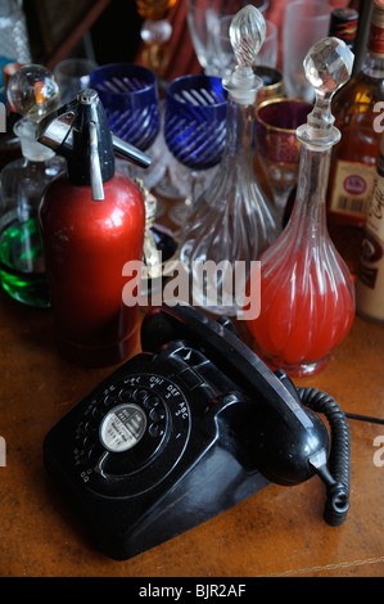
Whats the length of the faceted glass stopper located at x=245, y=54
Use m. 0.092 m.
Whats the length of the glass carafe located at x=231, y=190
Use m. 0.326 m.
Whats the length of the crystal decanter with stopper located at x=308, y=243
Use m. 0.329 m.
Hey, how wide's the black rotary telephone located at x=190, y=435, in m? 0.191 m.
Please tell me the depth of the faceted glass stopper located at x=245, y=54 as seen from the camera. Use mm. 1037 mm.
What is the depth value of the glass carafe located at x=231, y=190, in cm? 116.7 cm.
